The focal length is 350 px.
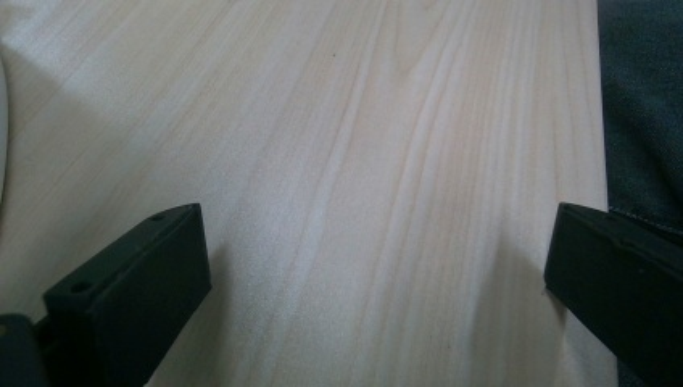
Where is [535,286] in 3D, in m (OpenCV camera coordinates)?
(0.056, 0.027, 0.101)

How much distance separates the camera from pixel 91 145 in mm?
118

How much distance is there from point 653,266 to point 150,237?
92mm

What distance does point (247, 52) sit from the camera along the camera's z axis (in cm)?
14.0

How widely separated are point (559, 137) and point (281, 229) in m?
0.102

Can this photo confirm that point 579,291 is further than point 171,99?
No

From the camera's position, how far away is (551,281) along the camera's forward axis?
0.095 metres

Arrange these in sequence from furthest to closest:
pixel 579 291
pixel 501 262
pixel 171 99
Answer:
pixel 171 99 → pixel 501 262 → pixel 579 291

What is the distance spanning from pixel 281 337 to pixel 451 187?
69mm

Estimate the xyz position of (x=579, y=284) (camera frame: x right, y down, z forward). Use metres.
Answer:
(0.053, 0.020, 0.078)

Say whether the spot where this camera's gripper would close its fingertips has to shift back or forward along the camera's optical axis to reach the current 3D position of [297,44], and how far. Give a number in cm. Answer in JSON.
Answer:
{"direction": "forward", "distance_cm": 2.9}

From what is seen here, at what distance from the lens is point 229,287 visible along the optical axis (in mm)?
98

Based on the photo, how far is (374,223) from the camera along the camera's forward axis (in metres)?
0.108

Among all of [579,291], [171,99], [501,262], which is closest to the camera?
[579,291]

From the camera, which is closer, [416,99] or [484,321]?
[484,321]

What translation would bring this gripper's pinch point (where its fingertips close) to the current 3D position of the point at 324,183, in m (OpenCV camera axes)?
(-0.015, -0.011, 0.000)

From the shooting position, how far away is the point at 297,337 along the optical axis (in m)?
0.092

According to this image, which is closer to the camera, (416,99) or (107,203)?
(107,203)

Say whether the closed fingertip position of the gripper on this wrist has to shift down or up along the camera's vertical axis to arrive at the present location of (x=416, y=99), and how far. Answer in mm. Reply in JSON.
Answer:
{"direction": "up", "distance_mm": 43}

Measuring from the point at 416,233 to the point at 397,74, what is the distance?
6.5 cm

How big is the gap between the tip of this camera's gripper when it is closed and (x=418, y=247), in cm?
1.8

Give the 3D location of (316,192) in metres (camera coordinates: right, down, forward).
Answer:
(-0.008, 0.000, 0.112)

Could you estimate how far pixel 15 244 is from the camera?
0.334ft

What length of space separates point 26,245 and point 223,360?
2.71 inches

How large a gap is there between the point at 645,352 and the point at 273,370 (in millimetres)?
79

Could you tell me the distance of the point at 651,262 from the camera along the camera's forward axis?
0.203 ft

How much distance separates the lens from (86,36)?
0.143 meters
